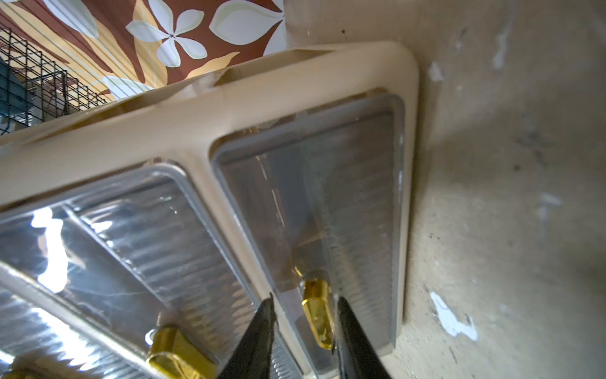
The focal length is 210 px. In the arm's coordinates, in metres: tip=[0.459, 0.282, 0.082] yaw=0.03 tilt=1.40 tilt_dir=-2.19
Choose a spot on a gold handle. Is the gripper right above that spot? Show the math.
Gold handle: pixel (175, 358)
Where the gripper would land: (446, 263)
Error right in the image ~ 0.005 m (as if seen from straight overhead; perspective puts the point's pixel left of the landing spot)
Error up in the image ~ -0.006 m
Image right, in the arm's axes = (cos(yaw), sin(yaw)) = (cos(0.03), sin(0.03)) = (1.000, 0.030)
Image up, in the arm's axes = (-sin(yaw), cos(yaw)) = (-0.030, 1.000)
Move = error right * image right + error up * image up = 0.005 * (1.000, 0.030) + (-0.006) * (-0.030, 1.000) = (0.005, -0.006) m
New position = tip + move = (0.459, 0.282) + (0.005, -0.006) = (0.464, 0.276) m
Distance to move = sqrt(0.005**2 + (-0.006)**2) = 0.008 m
Lined up (within 0.02 m)? 0.008 < 0.02, so yes
